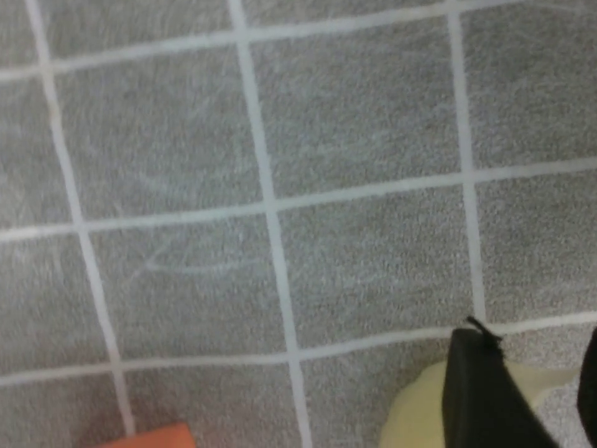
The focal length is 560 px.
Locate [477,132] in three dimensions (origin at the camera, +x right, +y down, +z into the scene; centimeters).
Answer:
(4.2, -2.2, 13.2)

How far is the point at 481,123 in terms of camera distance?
0.131 metres

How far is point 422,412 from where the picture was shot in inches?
5.55

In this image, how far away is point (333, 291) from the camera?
0.141m

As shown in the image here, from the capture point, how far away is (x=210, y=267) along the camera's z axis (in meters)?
0.141

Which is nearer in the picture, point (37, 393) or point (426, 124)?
point (426, 124)

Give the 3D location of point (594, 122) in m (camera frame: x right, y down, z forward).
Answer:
(0.068, -0.024, 0.129)

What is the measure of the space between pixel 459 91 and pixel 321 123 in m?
0.033

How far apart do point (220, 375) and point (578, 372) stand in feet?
0.280

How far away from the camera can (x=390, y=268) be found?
0.456 feet

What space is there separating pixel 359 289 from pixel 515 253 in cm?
3.9

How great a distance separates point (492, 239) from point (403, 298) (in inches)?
1.03

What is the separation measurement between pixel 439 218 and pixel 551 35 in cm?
4.8

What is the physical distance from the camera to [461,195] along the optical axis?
134 mm

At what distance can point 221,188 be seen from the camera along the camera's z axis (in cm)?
13.7

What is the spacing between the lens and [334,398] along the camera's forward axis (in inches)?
5.75

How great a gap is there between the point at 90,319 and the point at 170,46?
0.235ft

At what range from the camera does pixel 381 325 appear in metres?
0.142

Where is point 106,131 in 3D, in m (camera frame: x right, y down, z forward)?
(-0.046, -0.022, 0.138)
